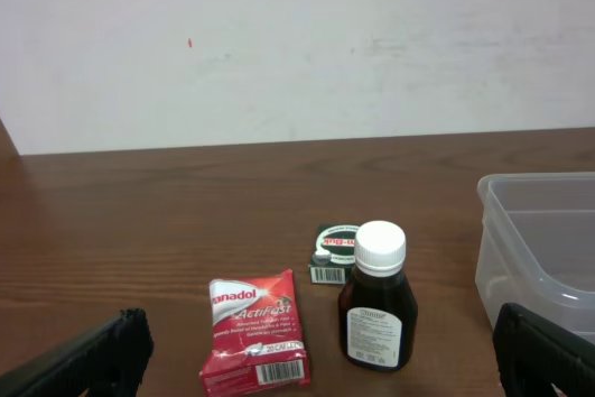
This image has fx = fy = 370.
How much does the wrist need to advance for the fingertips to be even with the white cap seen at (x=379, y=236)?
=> 4.4 inches
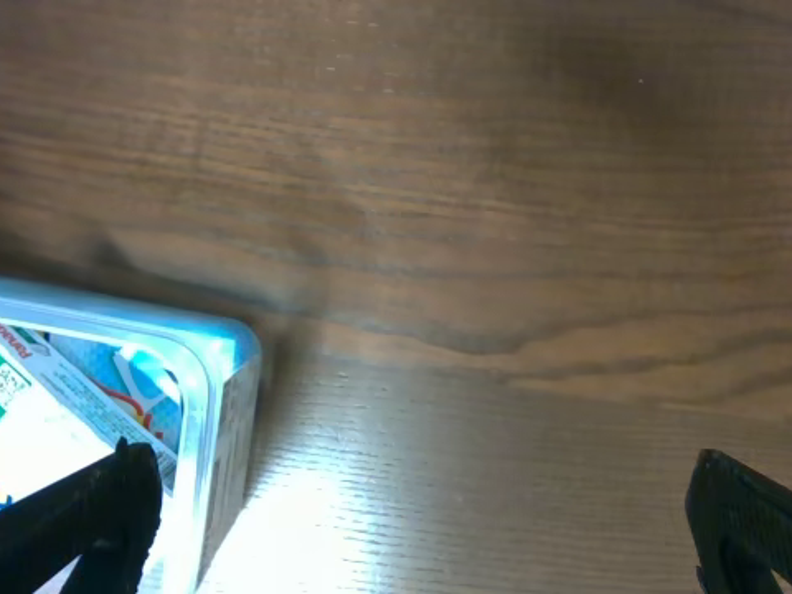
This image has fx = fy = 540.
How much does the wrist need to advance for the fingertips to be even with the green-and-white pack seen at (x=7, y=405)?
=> 3.9 inches
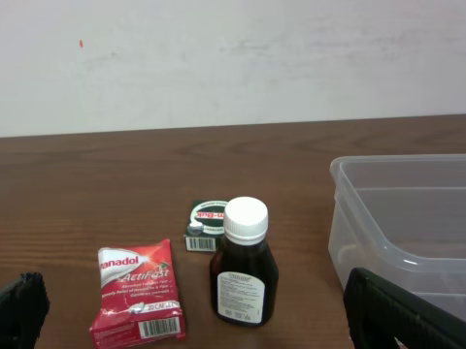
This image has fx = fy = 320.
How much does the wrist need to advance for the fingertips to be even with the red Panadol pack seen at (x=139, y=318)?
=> 3.7 inches
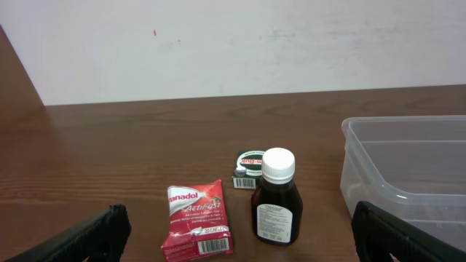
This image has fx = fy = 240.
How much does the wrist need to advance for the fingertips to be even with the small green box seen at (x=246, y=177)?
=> 7.6 inches
